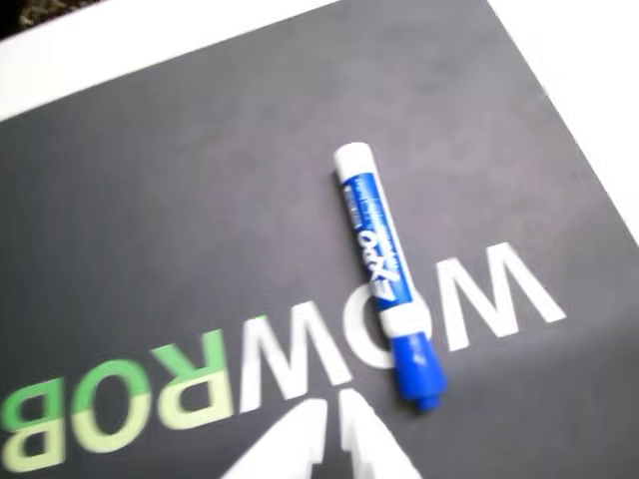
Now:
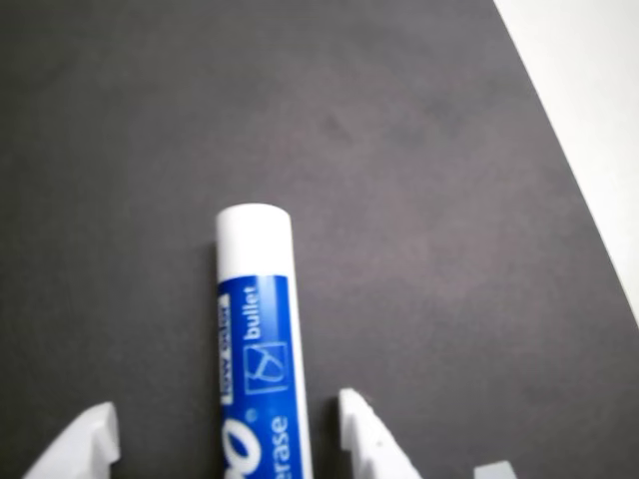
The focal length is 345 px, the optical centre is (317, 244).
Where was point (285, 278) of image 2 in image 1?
[372, 173]
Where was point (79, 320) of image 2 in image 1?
[284, 215]
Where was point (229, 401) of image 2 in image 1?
[359, 226]
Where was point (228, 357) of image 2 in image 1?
[354, 210]
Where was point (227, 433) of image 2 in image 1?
[360, 236]
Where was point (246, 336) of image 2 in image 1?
[360, 198]
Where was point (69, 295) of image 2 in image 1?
[277, 206]
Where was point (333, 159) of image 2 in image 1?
[385, 113]
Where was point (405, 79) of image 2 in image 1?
[419, 56]
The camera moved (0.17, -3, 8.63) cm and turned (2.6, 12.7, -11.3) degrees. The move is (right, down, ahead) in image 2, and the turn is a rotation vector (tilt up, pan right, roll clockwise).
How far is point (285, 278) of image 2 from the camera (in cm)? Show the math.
In image 1: (372, 173)
Lens distortion: small
Without the rotation = (372, 173) rotated by (-2.6, -12.7, 11.3) degrees = (306, 194)
Parallax in y = 194 - 278 = -84 px
Pixels from centre = 194 - 244 = -50 px
Depth = (focal length * move down - pixels from centre * move ahead) / parallax = (345 * (-3) - (-50) * 8.63) / (-84) = (-1035 - (-431.5)) / (-84) = -603.5 / (-84) = 7.2 cm
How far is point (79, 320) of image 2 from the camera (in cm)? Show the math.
In image 1: (284, 215)
Lens distortion: small
Without the rotation = (284, 215) rotated by (-2.6, -12.7, 11.3) degrees = (210, 216)
Parallax in x = 210 - 79 = 131 px
Pixels from centre = 210 - 317 = -107 px
Depth = (focal length * move right - pixels from centre * move ahead) / parallax = (345 * 0.17 - (-107) * 8.63) / 131 = (58.65 - (-923.41)) / 131 = 982.06 / 131 = 7.5 cm
